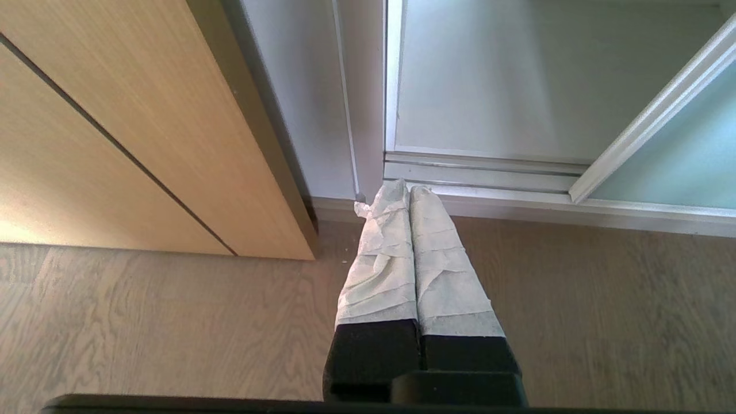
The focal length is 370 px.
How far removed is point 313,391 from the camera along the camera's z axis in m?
0.610
